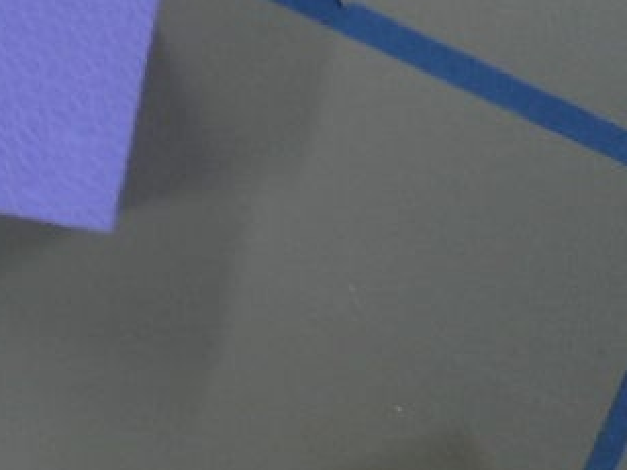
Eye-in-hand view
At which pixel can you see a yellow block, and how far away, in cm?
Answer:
I'd need a view that shows the yellow block, and this one doesn't.
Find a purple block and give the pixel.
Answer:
column 1, row 68
